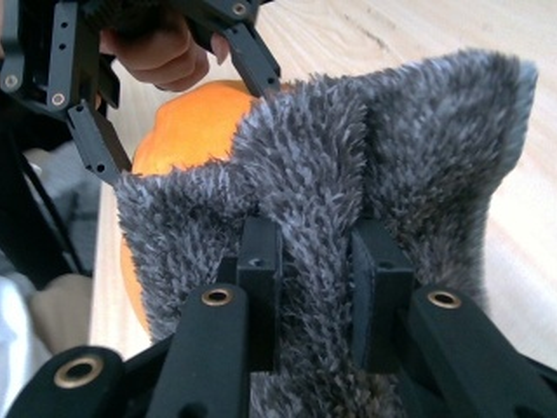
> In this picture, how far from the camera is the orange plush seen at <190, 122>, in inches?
4.8in.
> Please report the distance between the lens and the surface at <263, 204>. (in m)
0.087m.
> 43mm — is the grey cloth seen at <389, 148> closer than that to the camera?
No.
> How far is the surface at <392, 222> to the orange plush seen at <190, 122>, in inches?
2.8in.
